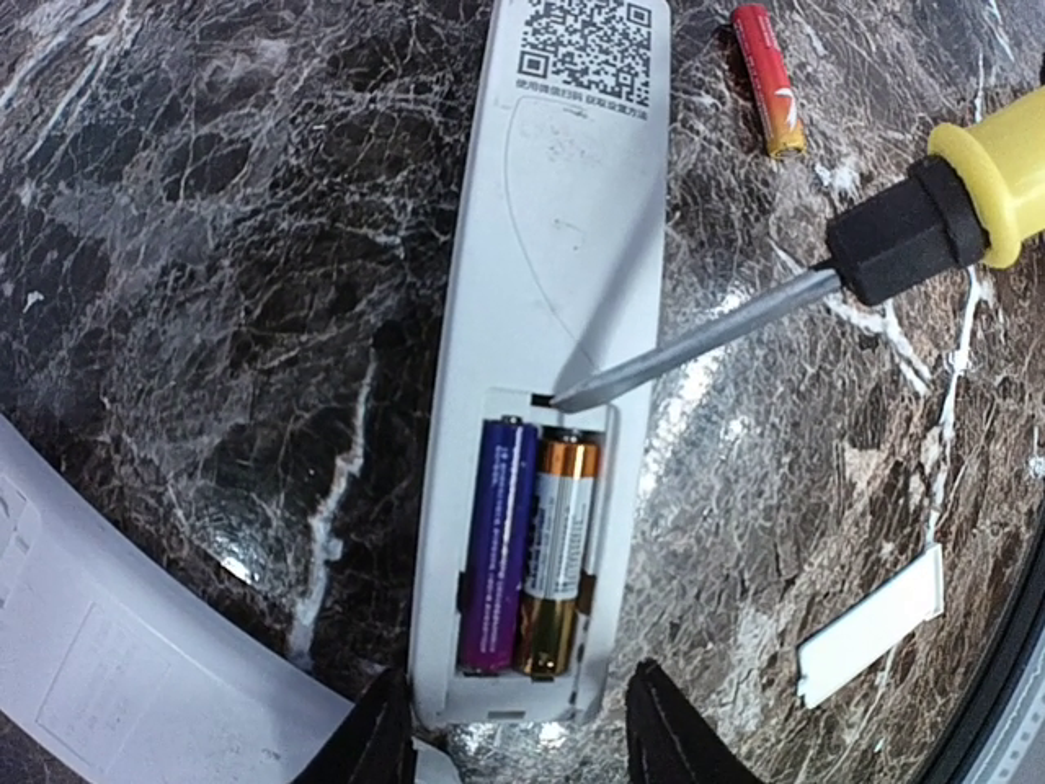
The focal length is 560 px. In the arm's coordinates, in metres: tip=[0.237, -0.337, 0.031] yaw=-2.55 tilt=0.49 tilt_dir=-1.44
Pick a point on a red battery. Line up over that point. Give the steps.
Red battery: pixel (774, 97)
Where the gripper would land: (521, 691)
Offset right in the image: about 0.068 m
Offset up in the image: about 0.125 m
Image right, in the arm's axes = (cos(yaw), sin(yaw)) = (cos(-2.55), sin(-2.55)) = (-0.830, -0.558)
Image up, in the arm's axes = (-sin(yaw), cos(yaw)) = (0.558, -0.830)
Move = offset right * image right + offset up * image up = 0.068 * (-0.830, -0.558) + 0.125 * (0.558, -0.830) = (0.013, -0.142) m
New position = tip + move = (0.237, -0.337) + (0.013, -0.142) = (0.250, -0.479) m
Distance to move = sqrt(0.013^2 + (-0.142)^2) = 0.143 m
Lined up already (within 0.02 m)? 0.143 >= 0.02, so no
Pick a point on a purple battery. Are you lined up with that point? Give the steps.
Purple battery: pixel (498, 518)
Where the gripper would land: (521, 691)
Offset right in the image: about -0.005 m
Offset up in the image: about 0.034 m
Image right, in the arm's axes = (cos(yaw), sin(yaw)) = (cos(-2.55), sin(-2.55)) = (-0.830, -0.558)
Image up, in the arm's axes = (-sin(yaw), cos(yaw)) = (0.558, -0.830)
Move = offset right * image right + offset up * image up = -0.005 * (-0.830, -0.558) + 0.034 * (0.558, -0.830) = (0.023, -0.025) m
New position = tip + move = (0.237, -0.337) + (0.023, -0.025) = (0.260, -0.362) m
Distance to move = sqrt(0.023^2 + (-0.025)^2) = 0.034 m
Lined up (within 0.02 m)? 0.034 >= 0.02, so no
